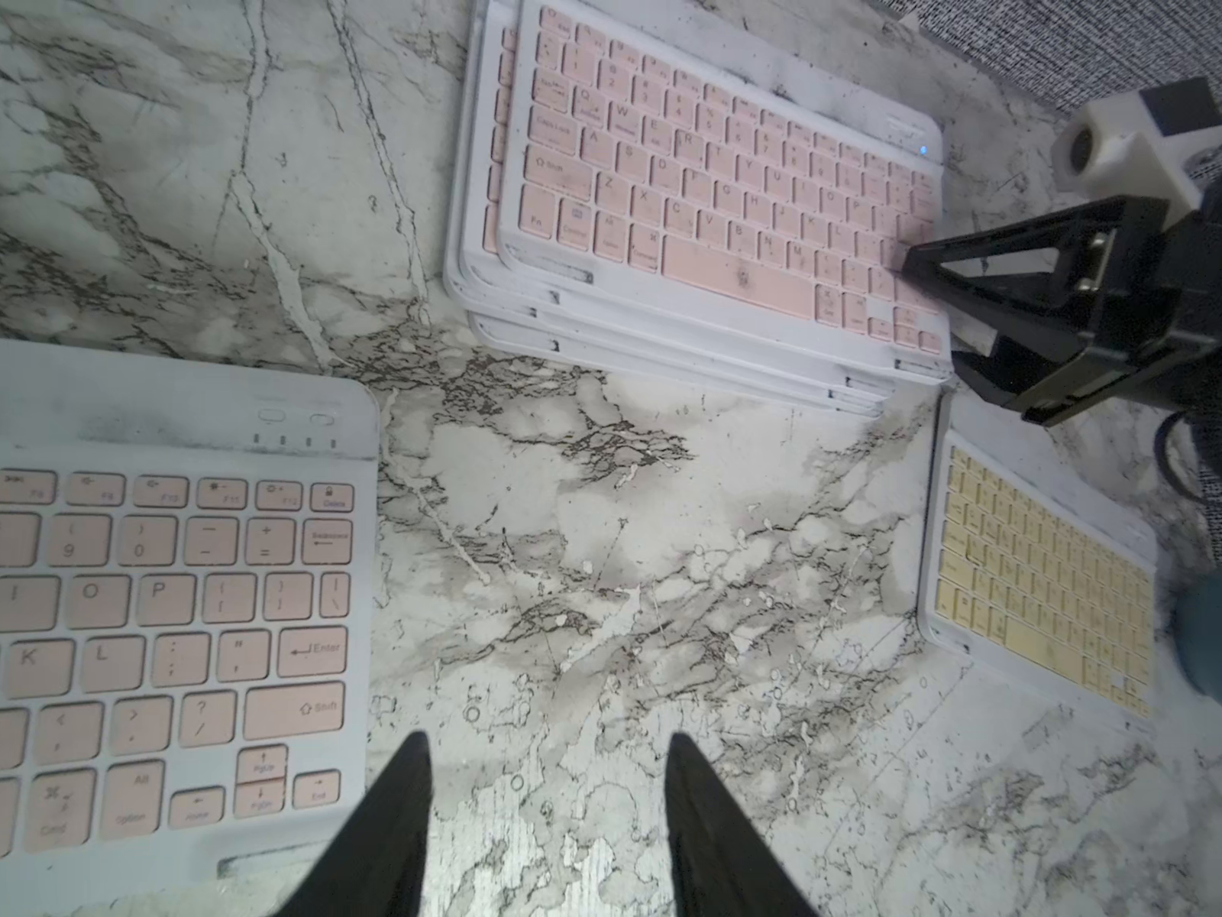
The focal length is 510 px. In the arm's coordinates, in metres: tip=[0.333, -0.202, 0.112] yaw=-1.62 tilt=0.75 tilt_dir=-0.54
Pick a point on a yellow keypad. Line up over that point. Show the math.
Yellow keypad: at (1035, 587)
Where the gripper would land: (429, 663)
Error right in the image ≈ 0.383 m
Error up in the image ≈ 0.018 m
Image right, in the arm's axes = (cos(yaw), sin(yaw)) = (cos(-1.62), sin(-1.62)) = (-0.049, -0.999)
Image up, in the arm's axes = (-sin(yaw), cos(yaw)) = (0.999, -0.049)
Move = error right · image right + error up · image up = 0.383 · (-0.049, -0.999) + 0.018 · (0.999, -0.049) = (-0.001, -0.383) m
Goal = tip + move = (0.333, -0.202) + (-0.001, -0.383) = (0.332, -0.585) m
Distance to move = √((-0.001)² + (-0.383)²) = 0.383 m
Lined up to begin with (within 0.02 m)? 0.383 ≥ 0.02, so no
